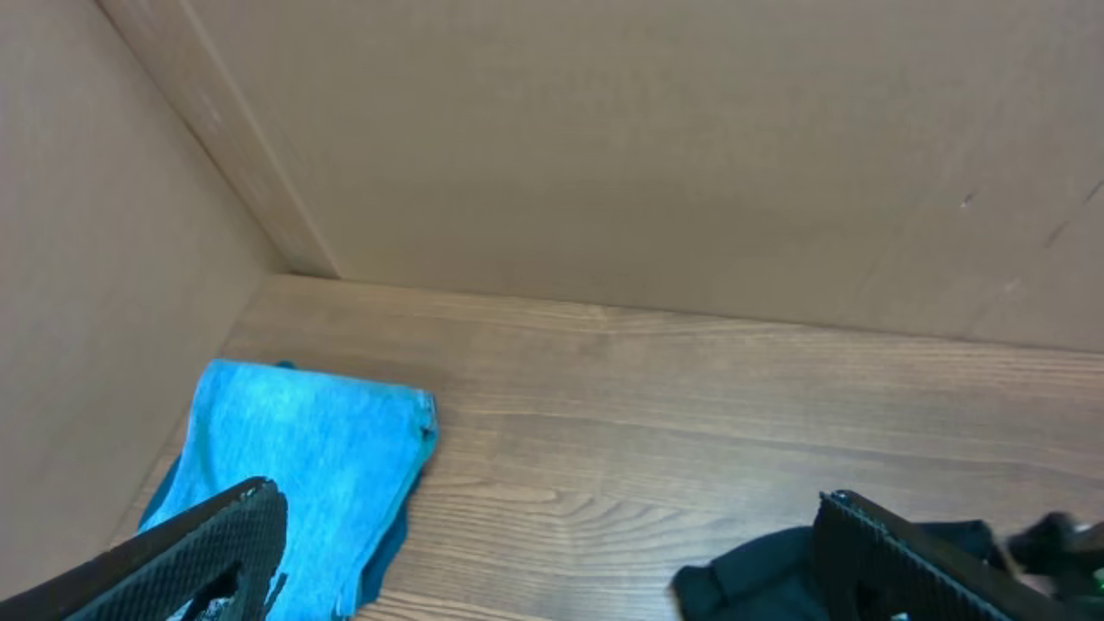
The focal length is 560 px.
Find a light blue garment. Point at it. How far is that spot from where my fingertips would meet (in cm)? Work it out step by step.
Where the fingertips would meet: at (548, 509), depth ≈ 9.5 cm
Light blue garment: at (323, 432), depth ≈ 56.1 cm
Ahead = object depth - fingertip depth = 56.1 - 9.5 = 46.6 cm
Right of the fingertips ≈ -23.1 cm
Down from the fingertips ≈ 8.7 cm
Distance = √(ahead² + right² + down²) = √(46.6² + (-23.1)² + 8.7²) = 52.7 cm
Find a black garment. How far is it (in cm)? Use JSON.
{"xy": [756, 585], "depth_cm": 53.3}
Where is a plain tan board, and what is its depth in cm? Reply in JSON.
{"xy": [140, 252], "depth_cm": 60.5}
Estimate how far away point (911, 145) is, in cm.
49.1
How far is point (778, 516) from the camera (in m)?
0.577
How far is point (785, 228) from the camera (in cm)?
59.1
